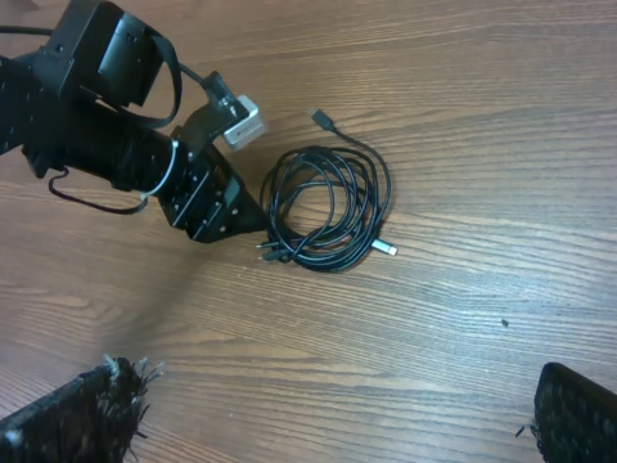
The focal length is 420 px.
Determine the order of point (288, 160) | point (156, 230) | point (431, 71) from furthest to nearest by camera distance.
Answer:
point (156, 230)
point (288, 160)
point (431, 71)

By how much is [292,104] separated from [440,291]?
0.304 meters

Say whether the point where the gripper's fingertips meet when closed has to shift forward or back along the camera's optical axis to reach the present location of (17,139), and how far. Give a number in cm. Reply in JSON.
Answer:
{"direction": "forward", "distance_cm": 18.8}

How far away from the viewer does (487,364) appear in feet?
1.198

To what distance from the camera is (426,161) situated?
44.0cm

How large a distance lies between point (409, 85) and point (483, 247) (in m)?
0.209

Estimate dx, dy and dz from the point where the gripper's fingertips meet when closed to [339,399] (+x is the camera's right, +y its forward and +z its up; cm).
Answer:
(2.5, 32.4, -13.5)

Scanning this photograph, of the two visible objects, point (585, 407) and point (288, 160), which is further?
point (288, 160)

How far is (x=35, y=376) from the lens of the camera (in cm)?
62.2

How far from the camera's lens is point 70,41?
1.007 feet

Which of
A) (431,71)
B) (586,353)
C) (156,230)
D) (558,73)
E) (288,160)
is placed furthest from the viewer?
(156,230)

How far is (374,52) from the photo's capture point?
507 millimetres

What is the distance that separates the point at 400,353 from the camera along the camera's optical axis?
403 mm

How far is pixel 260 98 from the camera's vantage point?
0.570 meters

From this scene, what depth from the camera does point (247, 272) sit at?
506mm

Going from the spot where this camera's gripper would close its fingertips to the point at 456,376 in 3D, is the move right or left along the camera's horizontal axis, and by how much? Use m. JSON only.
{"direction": "right", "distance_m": 0.130}

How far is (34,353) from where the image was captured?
63.7cm

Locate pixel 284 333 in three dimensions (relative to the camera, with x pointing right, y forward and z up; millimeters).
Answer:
(-25, 464, -113)

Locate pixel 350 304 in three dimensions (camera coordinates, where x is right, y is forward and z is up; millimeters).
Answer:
(45, 439, -77)

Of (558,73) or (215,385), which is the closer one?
(558,73)

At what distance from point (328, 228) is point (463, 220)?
0.471ft

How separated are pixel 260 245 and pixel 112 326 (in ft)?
0.811

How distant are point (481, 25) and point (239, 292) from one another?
41.5 cm

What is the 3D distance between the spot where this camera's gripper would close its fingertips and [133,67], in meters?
0.313

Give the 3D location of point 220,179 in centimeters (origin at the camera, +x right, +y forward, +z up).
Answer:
(-8.0, 39.2, 4.8)

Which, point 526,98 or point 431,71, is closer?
point 526,98

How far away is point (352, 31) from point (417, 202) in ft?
0.831
